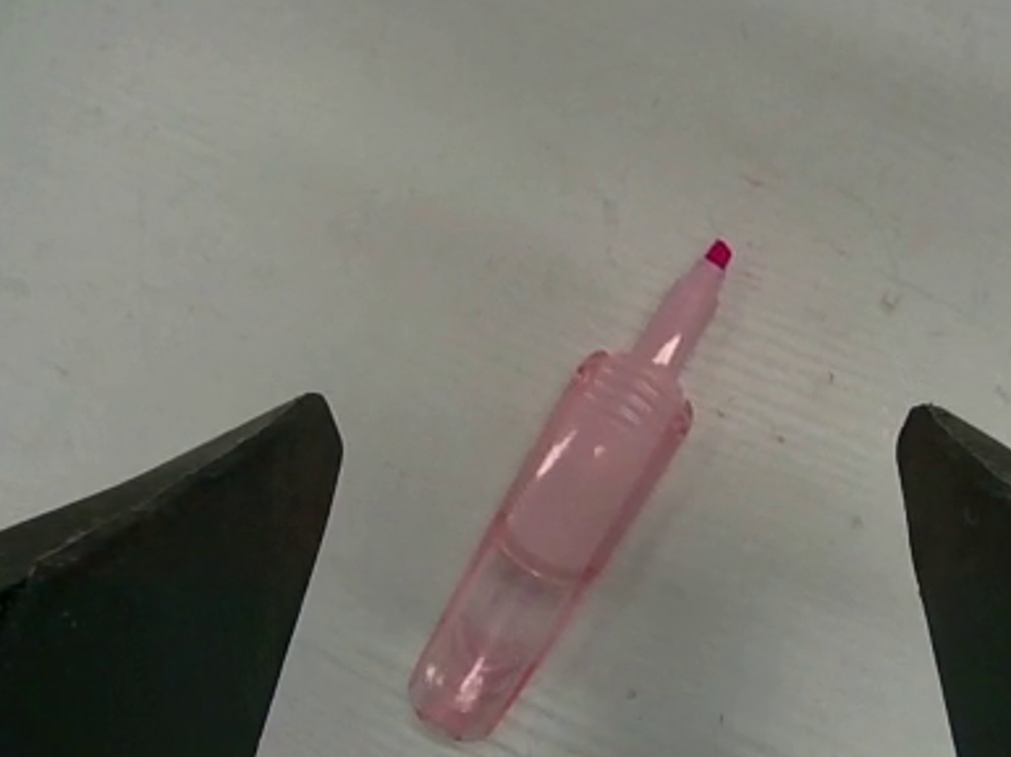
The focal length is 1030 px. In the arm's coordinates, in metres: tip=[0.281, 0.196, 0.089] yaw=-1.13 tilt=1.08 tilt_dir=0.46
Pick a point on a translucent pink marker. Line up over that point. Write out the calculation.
Translucent pink marker: pixel (614, 433)
Going straight down, the gripper lands at: (634, 455)
Gap right in the picture: about -0.005 m
Gap up in the picture: about 0.004 m
Picture right, in the arm's axes = (cos(yaw), sin(yaw)) = (cos(-1.13), sin(-1.13)) = (0.427, -0.904)
Picture up, in the arm's axes = (-sin(yaw), cos(yaw)) = (0.904, 0.427)
Move = gap right * picture right + gap up * picture up = -0.005 * (0.427, -0.904) + 0.004 * (0.904, 0.427) = (0.001, 0.006) m
Target = tip + move = (0.281, 0.196) + (0.001, 0.006) = (0.282, 0.202) m
Distance to move = sqrt(0.001^2 + 0.006^2) = 0.006 m
Lined up before the move (within 0.02 m)? 0.006 < 0.02, so yes
